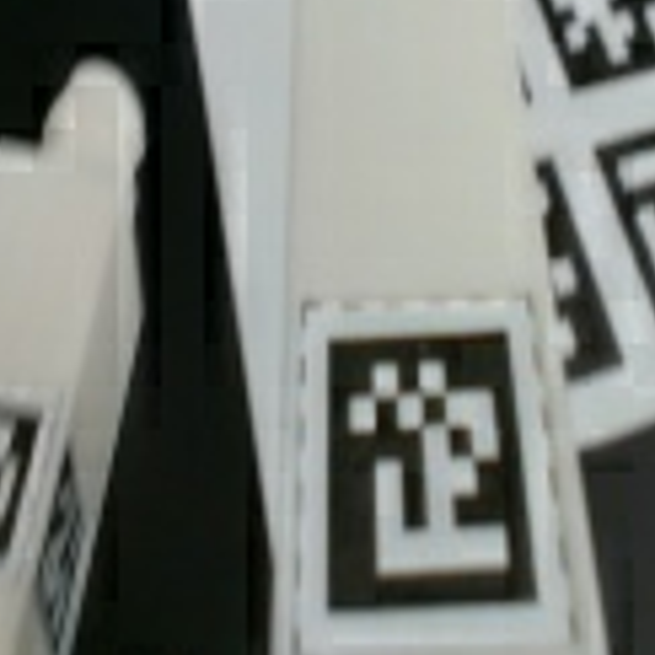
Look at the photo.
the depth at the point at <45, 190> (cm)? Its depth is about 19.7 centimetres.
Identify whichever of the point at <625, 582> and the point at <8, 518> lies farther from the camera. That would be the point at <625, 582>.
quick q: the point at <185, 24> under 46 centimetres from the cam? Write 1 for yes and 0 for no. 1
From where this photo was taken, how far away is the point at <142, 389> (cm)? Roughly 21.6 centimetres from the viewpoint.
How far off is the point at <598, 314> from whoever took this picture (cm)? The camera is 23.0 centimetres from the point at <598, 314>.
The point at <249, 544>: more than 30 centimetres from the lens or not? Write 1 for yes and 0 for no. 0
